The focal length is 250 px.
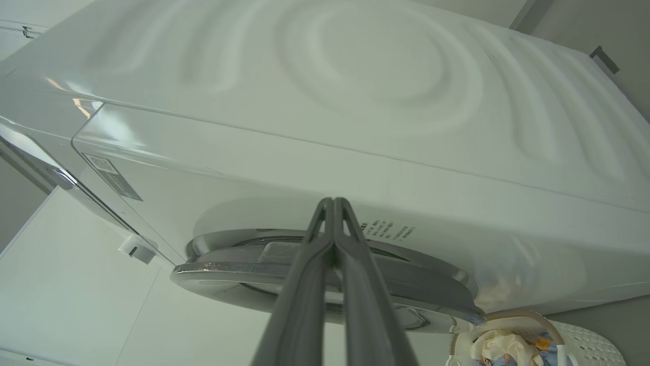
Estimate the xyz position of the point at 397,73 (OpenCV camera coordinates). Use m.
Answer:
(0.088, -0.153, 0.295)

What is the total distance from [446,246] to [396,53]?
25.2cm

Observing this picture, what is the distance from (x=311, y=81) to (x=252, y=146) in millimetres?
109

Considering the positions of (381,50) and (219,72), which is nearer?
(219,72)

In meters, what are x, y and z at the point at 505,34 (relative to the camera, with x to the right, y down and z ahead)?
(0.329, -0.304, 0.436)

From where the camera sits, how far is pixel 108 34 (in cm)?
25.3

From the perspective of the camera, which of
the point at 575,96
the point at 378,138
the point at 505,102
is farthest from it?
the point at 575,96

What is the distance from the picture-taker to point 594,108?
1.102 ft

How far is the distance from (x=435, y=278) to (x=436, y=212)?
0.088 m

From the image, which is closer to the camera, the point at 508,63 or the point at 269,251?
the point at 269,251

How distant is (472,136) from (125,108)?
0.319 metres

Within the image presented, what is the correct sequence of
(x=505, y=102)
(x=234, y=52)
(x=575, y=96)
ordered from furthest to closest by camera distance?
(x=575, y=96)
(x=505, y=102)
(x=234, y=52)

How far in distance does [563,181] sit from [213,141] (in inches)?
12.76

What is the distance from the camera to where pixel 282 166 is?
7.71 inches

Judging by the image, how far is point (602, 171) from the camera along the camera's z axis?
253mm

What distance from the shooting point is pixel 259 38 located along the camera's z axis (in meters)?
0.287

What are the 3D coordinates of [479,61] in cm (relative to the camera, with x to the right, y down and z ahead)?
(22.3, -20.1, 34.9)

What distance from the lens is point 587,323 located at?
38.9 centimetres

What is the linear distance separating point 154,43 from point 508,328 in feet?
2.189

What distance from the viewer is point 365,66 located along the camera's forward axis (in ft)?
0.955

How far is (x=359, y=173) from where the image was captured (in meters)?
0.203

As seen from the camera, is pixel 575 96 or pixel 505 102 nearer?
pixel 505 102

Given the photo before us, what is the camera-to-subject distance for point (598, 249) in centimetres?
21.2
